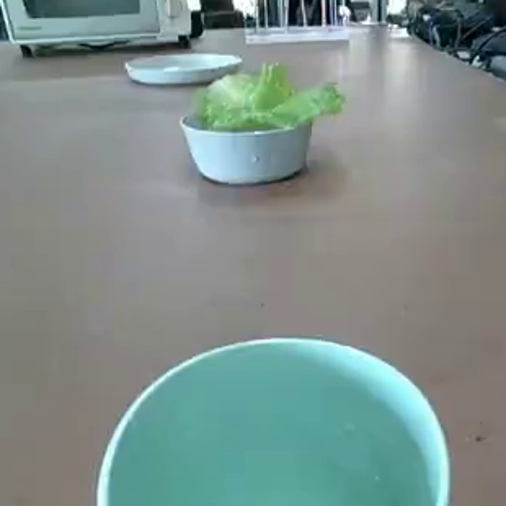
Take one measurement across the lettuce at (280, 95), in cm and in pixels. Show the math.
Physical span ~ 13.0 cm
Edge pixels: (197, 105), (335, 89)
Span in pixels = sqrt((335 - 197)**2 + (105 - 89)**2) = 139 px
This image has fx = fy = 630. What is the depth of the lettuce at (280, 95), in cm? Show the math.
Depth = focal length * physical span / span in pixels = 630 * 13.0 / 139 = 58.9 cm
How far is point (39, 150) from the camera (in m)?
0.66
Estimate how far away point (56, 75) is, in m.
1.06
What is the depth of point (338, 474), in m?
0.15
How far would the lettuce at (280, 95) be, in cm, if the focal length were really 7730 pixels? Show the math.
Depth = focal length * physical span / span in pixels = 7730 * 13.0 / 139 = 722.9 cm
